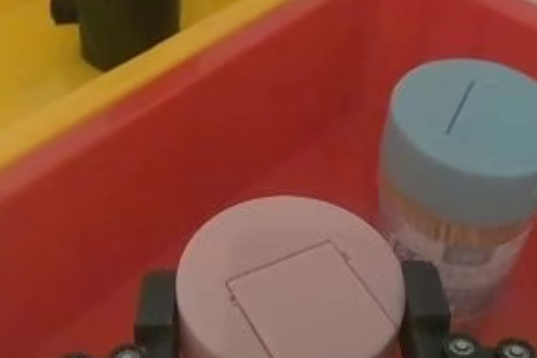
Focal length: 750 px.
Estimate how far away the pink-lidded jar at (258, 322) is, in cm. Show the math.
Actual span ≈ 4.7 cm
Endpoints: (180, 326), (401, 315)
Span in the image = √((401 − 180)² + (326 − 315)²) = 221 px
Depth = focal length × actual span / span in the image = 750 × 4.7 / 221 = 16.0 cm
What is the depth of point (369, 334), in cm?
15.7
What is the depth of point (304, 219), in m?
0.173
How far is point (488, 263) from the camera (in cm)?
21.4
